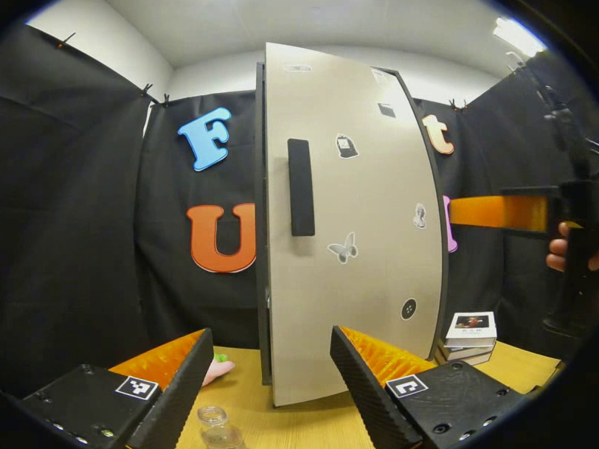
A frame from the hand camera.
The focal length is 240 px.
Depth of the spot at pixel [268, 400] from the viewer? 42.5 centimeters
Depth comparison between the spot at pixel [226, 363] and the spot at pixel [161, 279]: which is farther? The spot at pixel [161, 279]
The spot at pixel [456, 315] vs the spot at pixel [198, 314], which is nearer the lens? The spot at pixel [456, 315]
What is the depth value of the spot at pixel [247, 175]? 85.4 centimeters
Taking depth into account, what's the distance between the spot at pixel [268, 400] and the spot at pixel [247, 175]? 83.7 centimeters
How far from the camera would you say the spot at pixel [467, 161] is? 87.6 centimeters
Please estimate how far the spot at pixel [456, 315] lies from the spot at pixel [467, 161]. 77.2 centimeters
